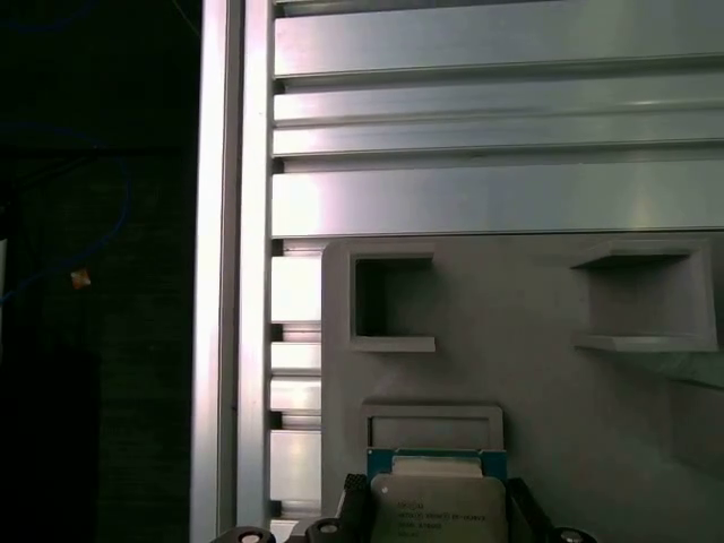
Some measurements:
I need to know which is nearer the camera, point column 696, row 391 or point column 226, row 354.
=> Point column 696, row 391
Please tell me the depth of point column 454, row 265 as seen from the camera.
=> 19.7 cm
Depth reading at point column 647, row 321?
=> 17.7 cm
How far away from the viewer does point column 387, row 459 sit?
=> 13.4 cm
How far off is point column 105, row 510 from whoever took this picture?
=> 102.5 cm
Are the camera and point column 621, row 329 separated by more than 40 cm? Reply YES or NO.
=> NO
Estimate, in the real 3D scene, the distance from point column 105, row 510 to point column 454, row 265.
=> 117.8 cm
